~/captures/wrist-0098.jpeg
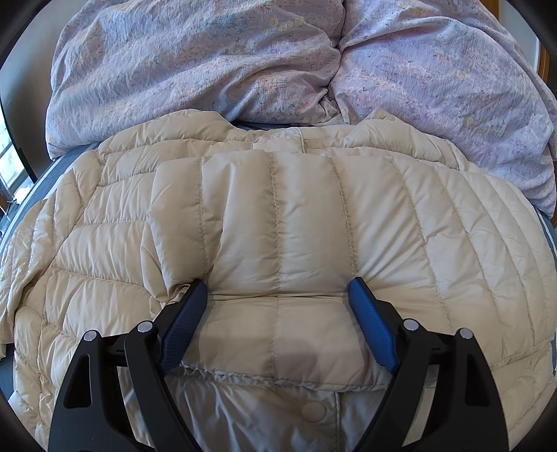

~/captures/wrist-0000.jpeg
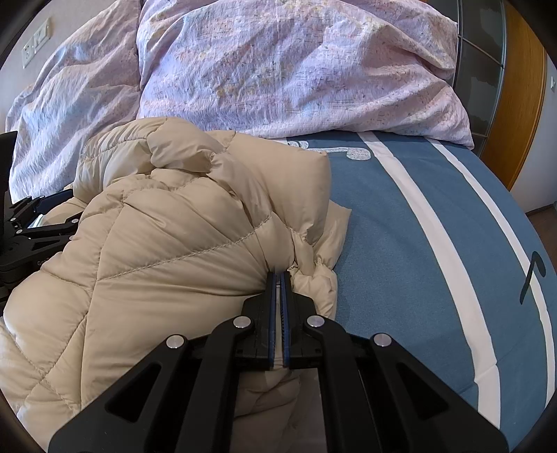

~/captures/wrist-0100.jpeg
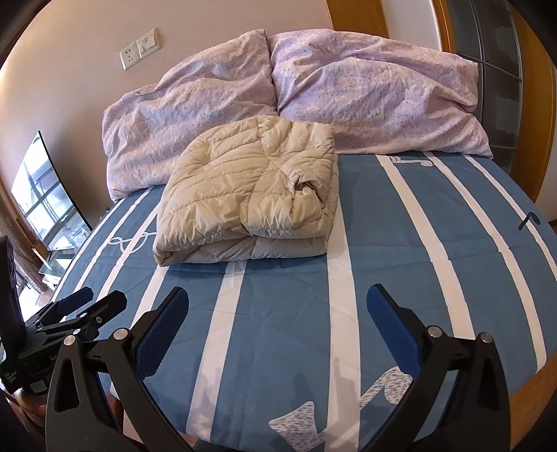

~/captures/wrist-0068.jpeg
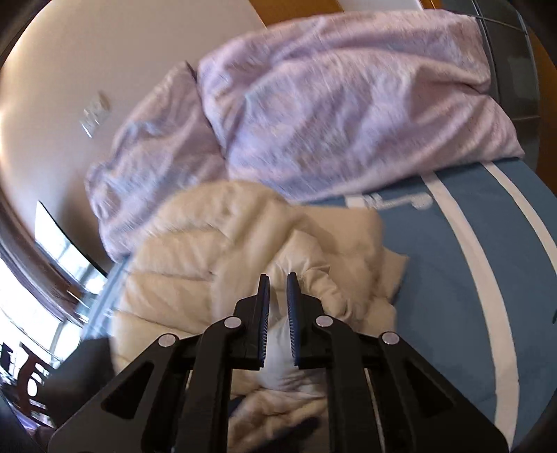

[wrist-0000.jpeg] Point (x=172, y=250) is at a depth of 3.4 in.
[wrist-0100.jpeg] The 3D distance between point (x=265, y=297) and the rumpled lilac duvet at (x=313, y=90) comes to 17.0 in.
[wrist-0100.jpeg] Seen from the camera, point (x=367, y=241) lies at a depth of 10.1 in.
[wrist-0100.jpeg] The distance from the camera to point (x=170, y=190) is 12.6 in.
